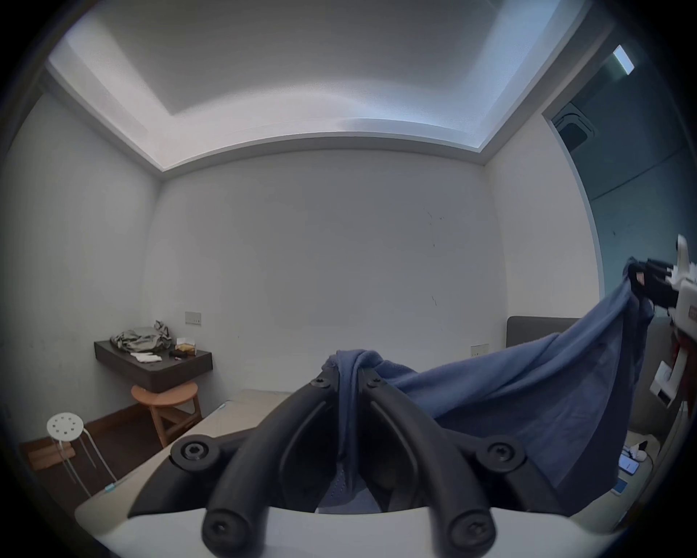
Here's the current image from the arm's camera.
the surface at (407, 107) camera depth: 130 cm
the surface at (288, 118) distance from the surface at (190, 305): 177 cm
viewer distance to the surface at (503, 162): 121 cm
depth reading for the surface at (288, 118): 140 cm
